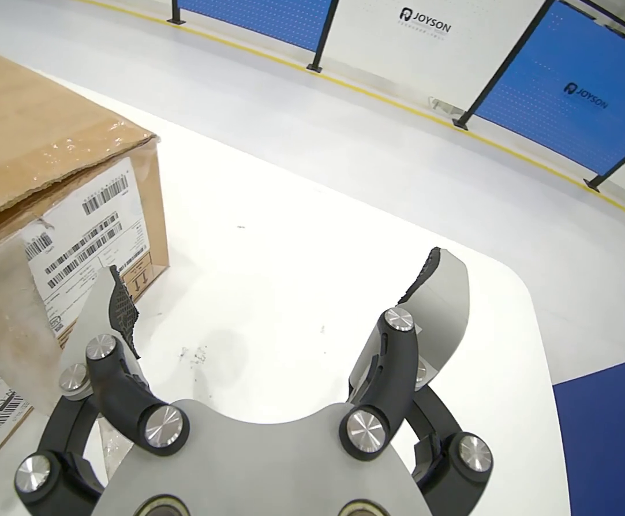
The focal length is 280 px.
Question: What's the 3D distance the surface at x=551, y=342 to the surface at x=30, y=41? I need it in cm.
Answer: 354 centimetres.

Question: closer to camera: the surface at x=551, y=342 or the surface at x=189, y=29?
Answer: The surface at x=551, y=342.

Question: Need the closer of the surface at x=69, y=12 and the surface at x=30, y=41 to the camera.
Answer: The surface at x=30, y=41.

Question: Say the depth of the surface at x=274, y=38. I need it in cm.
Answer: 229 centimetres.

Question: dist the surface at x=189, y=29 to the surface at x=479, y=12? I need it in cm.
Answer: 238 centimetres.

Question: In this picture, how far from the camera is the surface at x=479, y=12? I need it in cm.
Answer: 196 centimetres.

